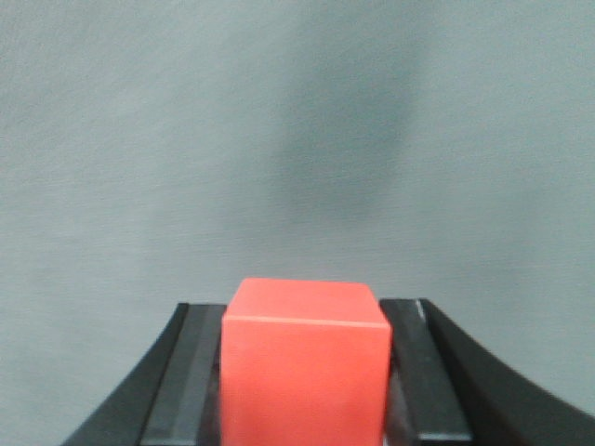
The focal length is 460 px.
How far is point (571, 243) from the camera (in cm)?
20.6
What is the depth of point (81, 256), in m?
0.21
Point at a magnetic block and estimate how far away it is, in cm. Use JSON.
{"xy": [307, 344], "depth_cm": 9.4}
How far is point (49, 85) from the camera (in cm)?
21.8
